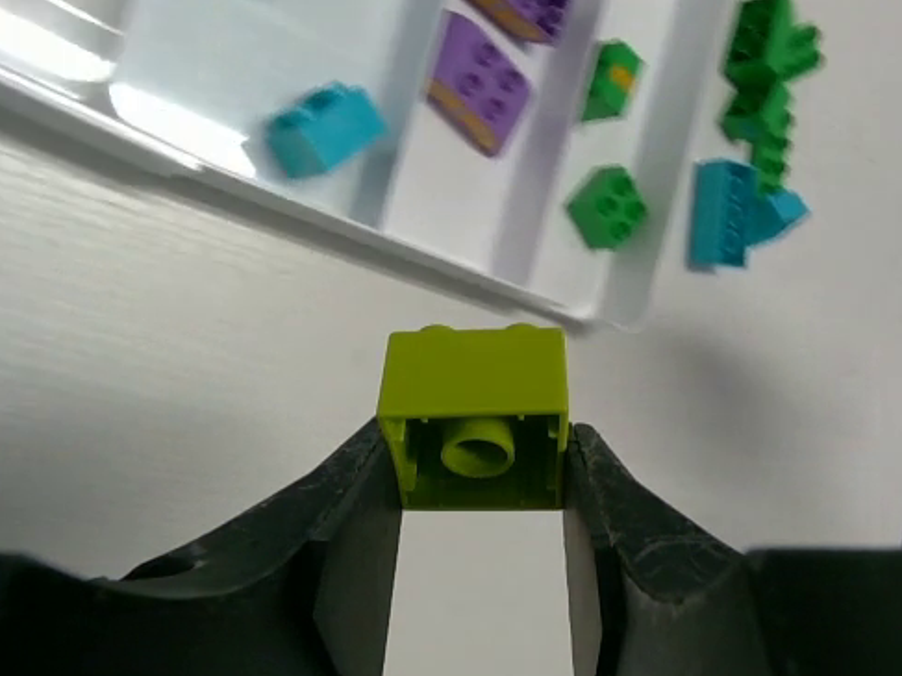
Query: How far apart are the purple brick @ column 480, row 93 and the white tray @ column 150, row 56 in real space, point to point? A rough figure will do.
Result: approximately 13 cm
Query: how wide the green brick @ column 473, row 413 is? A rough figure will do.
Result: approximately 3 cm
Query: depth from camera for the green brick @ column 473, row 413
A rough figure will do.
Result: approximately 13 cm
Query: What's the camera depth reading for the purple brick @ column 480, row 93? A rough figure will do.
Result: approximately 32 cm
